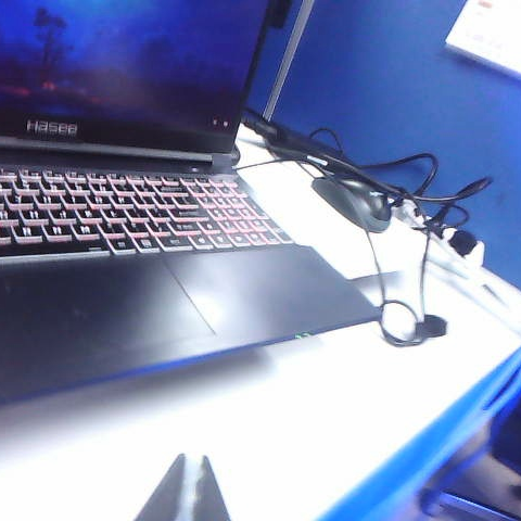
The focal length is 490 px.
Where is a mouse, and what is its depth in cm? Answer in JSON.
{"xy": [353, 198], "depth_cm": 54.4}
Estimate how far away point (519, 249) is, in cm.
68.1
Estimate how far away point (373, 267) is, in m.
0.475
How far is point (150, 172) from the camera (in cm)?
43.8
